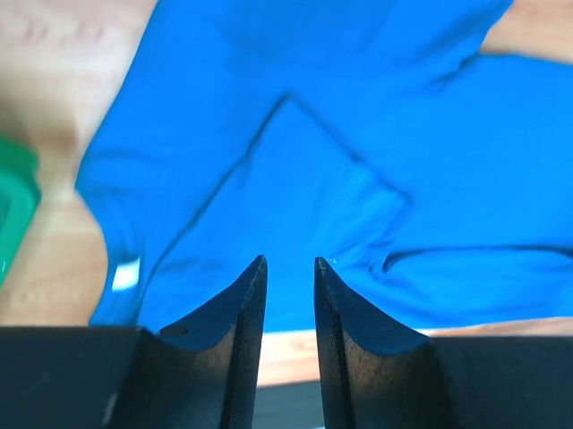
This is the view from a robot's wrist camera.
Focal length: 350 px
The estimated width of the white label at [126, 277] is 19 mm.
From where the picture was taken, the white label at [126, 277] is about 297 mm away.
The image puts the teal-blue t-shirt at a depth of 278 mm.
